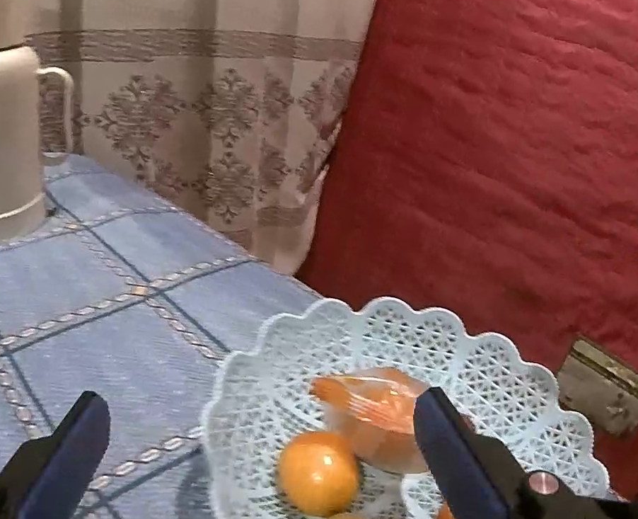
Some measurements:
Under 70cm from the camera, the spot at pixel (x=477, y=153)? (Y/N)
N.
Please tell me the depth of the spot at pixel (x=292, y=300) as seen from the camera. I need it in cm.
35.8cm.
Which object lies further away from the lens, the spot at pixel (x=588, y=114) or the spot at pixel (x=385, y=203)?
The spot at pixel (x=385, y=203).
I wonder if the spot at pixel (x=515, y=184) is further away from the camera than the spot at pixel (x=277, y=278). (Y/N)
Y.
Please tell me the depth of the spot at pixel (x=447, y=128) as seen from the camera. I need it in cm.
96.8cm.
